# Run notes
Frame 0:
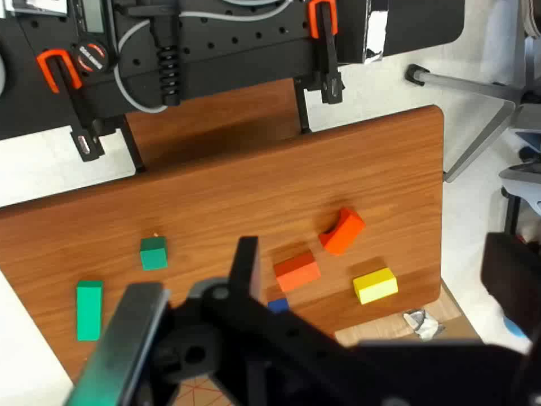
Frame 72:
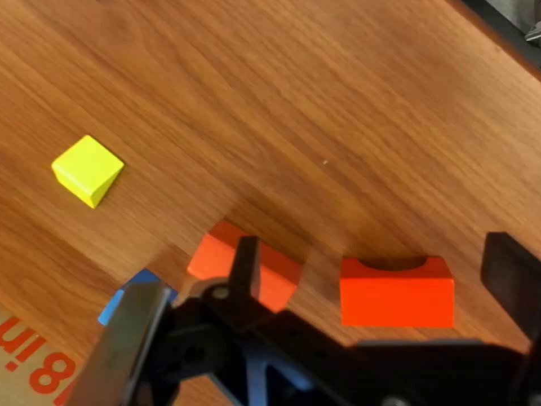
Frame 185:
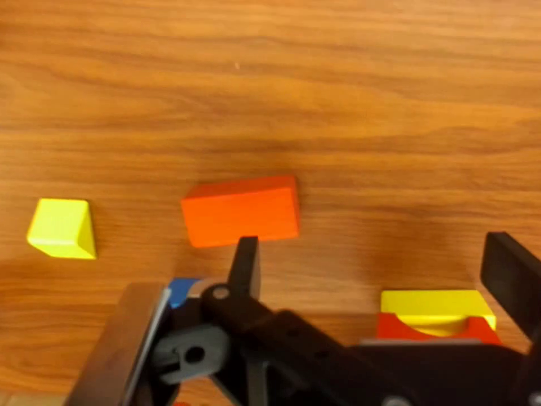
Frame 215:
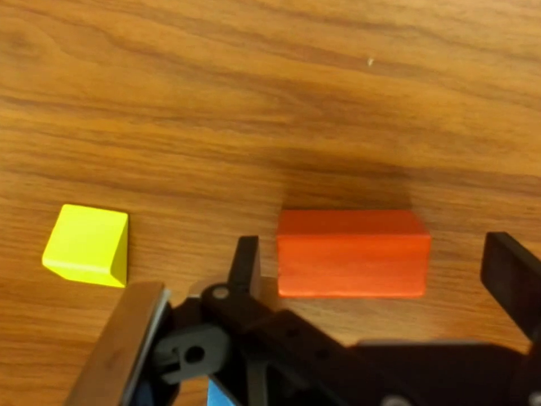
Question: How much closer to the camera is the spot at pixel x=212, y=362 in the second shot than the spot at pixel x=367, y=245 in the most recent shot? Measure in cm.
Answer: 4.8 cm

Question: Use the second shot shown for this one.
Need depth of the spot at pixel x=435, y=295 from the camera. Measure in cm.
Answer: 21.9 cm

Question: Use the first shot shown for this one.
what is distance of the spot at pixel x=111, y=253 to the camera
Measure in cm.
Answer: 55.5 cm

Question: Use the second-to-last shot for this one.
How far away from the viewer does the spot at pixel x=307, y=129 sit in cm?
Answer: 23.4 cm

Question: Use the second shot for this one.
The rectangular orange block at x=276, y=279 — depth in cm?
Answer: 23.1 cm

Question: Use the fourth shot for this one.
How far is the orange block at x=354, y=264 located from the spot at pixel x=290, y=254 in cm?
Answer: 2.6 cm

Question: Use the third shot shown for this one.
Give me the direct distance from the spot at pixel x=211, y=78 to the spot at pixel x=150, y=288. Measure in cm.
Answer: 14.7 cm

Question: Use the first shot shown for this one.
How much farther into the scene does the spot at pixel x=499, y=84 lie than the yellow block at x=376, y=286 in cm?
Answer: 71.2 cm

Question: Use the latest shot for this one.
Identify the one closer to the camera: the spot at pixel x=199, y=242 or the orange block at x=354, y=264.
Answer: the orange block at x=354, y=264

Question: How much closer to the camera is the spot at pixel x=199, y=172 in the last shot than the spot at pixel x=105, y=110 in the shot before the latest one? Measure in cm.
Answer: 5.9 cm

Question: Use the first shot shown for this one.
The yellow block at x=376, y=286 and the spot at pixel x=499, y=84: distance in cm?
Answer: 107.7 cm

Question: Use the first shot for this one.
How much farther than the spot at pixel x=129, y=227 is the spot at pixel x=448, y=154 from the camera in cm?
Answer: 92.1 cm

